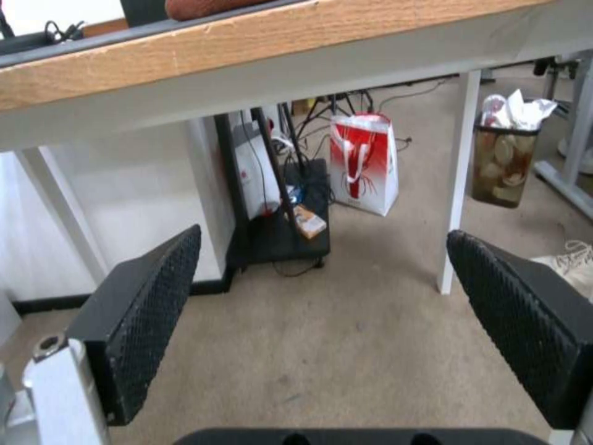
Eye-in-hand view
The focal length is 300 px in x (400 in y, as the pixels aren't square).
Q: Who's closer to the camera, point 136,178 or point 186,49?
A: point 186,49
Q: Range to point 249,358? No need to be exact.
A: around 95 centimeters
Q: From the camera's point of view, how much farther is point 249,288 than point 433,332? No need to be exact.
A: around 26 centimeters
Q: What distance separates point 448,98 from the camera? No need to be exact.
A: around 217 centimeters
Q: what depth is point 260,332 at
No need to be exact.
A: around 102 centimeters
